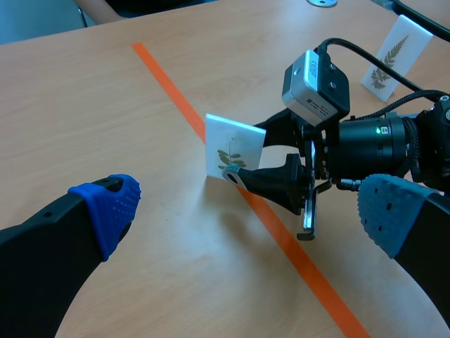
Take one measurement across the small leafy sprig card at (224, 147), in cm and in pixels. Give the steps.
Real span ≈ 5.8 cm
Opposite edges: (205, 144), (260, 155)
Apparent span = √((260 − 205)² + (155 − 144)²) = 56 px
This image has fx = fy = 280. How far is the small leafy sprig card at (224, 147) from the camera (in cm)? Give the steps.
Depth = focal length × real span / apparent span = 280 × 5.8 / 56 = 29.0 cm
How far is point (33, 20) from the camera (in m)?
0.815
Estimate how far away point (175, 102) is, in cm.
40.6
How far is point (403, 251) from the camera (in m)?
0.090
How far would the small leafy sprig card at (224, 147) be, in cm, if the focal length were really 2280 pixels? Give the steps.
Depth = focal length × real span / apparent span = 2280 × 5.8 / 56 = 236.1 cm
